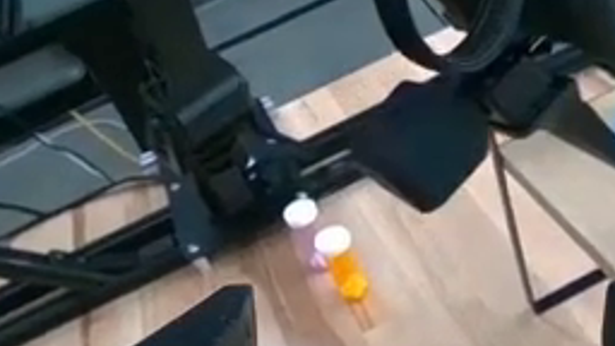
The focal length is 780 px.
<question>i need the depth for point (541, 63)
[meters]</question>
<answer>0.288 m</answer>
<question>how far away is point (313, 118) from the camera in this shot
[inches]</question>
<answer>33.2 in</answer>
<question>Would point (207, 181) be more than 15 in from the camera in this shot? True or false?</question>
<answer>true</answer>
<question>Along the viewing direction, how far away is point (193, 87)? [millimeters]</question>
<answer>631 mm</answer>
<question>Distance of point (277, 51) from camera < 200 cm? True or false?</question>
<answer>false</answer>
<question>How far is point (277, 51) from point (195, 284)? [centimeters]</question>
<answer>226.8 cm</answer>
